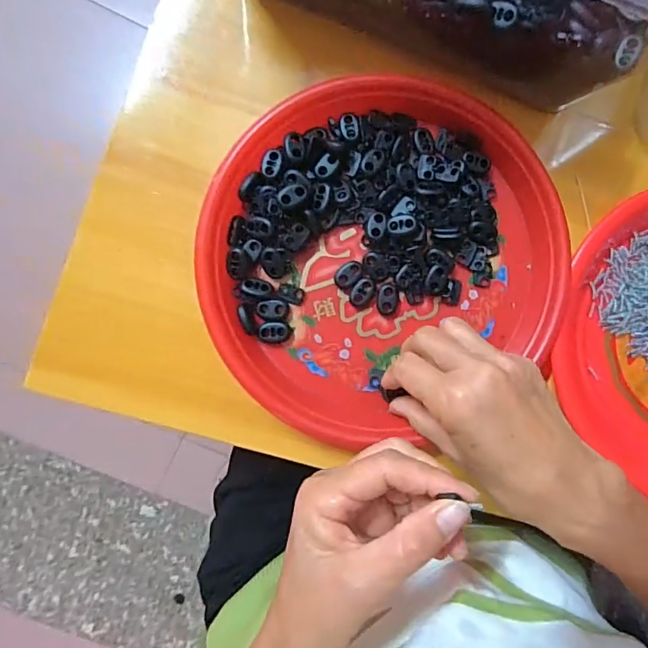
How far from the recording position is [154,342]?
1.122ft

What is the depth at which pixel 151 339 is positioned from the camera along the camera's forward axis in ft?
1.12

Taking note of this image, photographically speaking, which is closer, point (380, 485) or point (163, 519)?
point (380, 485)

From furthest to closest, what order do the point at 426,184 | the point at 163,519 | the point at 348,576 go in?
1. the point at 163,519
2. the point at 426,184
3. the point at 348,576

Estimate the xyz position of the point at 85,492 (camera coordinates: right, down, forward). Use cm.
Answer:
(-37.9, 27.0, 85.6)

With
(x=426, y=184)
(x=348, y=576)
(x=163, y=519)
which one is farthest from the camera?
(x=163, y=519)

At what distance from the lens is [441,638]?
0.26 metres

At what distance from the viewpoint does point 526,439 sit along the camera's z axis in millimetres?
235

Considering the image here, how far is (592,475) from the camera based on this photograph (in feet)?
0.78

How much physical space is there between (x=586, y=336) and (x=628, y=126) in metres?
0.17

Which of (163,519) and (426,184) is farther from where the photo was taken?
(163,519)

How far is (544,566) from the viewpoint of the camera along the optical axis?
13.31 inches

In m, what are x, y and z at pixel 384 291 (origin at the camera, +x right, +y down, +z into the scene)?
(0.043, -0.023, 0.319)

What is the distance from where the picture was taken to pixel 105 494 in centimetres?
85.6

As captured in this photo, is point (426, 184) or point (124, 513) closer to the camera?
point (426, 184)

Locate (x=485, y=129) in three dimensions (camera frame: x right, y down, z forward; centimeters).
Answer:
(11.2, -13.4, 30.3)

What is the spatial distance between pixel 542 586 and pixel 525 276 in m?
0.22

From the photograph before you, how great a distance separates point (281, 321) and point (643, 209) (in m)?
0.27

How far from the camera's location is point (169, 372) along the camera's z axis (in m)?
0.34

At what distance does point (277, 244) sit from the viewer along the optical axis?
1.038 ft

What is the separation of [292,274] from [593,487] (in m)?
0.22

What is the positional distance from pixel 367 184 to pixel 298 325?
0.11 meters

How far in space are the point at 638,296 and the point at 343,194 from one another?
22.5 cm
